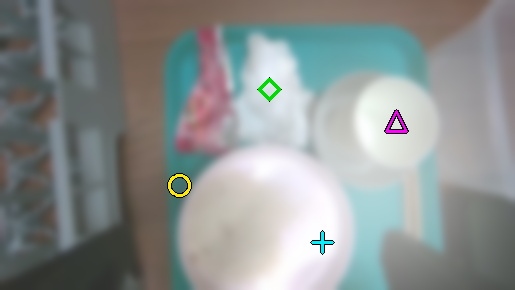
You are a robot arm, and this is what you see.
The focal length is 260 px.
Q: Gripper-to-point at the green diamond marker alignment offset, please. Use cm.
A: Approximately 1.3 cm right and 0.4 cm up.
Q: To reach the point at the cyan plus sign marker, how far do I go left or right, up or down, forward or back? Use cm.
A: The move is 7.3 cm right, 15.5 cm down and 14.6 cm forward.
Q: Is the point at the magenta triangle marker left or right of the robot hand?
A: Right!
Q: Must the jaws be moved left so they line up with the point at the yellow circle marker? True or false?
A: true
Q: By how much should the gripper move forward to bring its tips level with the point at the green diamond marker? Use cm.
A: That'd be 20.4 cm.
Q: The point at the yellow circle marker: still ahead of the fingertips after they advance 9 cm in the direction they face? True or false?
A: true
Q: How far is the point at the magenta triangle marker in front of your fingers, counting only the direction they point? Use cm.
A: About 17.3 cm along the axis.
